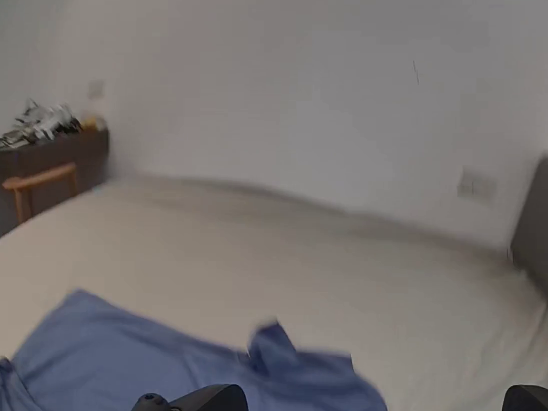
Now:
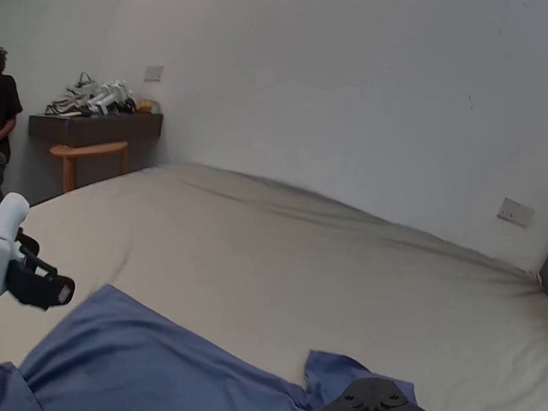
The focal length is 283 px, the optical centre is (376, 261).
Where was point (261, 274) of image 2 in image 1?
[201, 284]
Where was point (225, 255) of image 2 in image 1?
[166, 268]
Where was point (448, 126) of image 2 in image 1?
[397, 104]
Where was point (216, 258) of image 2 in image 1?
[156, 273]
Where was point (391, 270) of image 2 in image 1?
[344, 262]
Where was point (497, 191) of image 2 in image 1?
[456, 166]
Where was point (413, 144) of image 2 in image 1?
[361, 126]
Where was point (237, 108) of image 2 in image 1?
[180, 113]
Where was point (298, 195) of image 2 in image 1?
[248, 194]
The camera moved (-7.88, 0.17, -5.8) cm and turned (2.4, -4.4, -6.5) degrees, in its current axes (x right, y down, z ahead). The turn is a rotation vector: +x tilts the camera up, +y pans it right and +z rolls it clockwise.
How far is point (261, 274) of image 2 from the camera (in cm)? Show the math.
Match in image 1: (201, 284)
Lens distortion: too large to triangulate
Depth by eye ≈ 64.4 cm
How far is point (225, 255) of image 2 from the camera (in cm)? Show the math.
Match in image 1: (166, 268)
Lens distortion: too large to triangulate
Depth by eye ≈ 66.3 cm
